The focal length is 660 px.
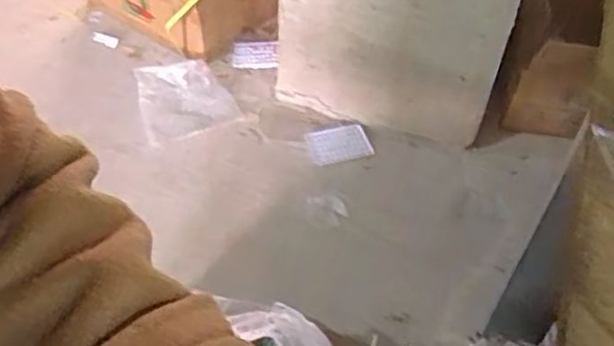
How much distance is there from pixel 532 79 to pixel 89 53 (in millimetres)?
991

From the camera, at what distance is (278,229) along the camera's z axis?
49.53 inches

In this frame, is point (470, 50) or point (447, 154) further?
point (447, 154)

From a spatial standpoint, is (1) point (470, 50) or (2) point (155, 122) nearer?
(1) point (470, 50)

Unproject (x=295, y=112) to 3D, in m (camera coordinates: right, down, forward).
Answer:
(-0.024, -0.131, 1.426)

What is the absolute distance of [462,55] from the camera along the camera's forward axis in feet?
3.835

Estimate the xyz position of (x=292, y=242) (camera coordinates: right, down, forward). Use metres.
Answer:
(-0.027, 0.129, 1.242)

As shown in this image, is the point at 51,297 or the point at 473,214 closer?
the point at 51,297

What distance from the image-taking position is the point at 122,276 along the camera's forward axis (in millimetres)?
280

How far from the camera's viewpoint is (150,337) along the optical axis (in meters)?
0.264

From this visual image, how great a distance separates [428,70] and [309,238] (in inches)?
15.24

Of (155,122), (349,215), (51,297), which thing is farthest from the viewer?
(155,122)

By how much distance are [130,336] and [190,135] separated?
1.143 meters

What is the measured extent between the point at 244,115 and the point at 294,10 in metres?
0.269

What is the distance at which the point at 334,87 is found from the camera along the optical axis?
4.408ft

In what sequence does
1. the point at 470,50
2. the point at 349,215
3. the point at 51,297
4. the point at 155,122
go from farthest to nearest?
1. the point at 155,122
2. the point at 349,215
3. the point at 470,50
4. the point at 51,297

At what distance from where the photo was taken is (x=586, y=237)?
41.6 centimetres

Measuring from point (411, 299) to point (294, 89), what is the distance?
0.507 meters

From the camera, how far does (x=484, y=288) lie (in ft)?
3.676

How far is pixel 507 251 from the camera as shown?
1156 millimetres

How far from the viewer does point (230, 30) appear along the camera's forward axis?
1539 millimetres

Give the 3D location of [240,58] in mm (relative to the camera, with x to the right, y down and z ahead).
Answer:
(-153, -265, 1528)

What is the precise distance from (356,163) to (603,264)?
94.8cm
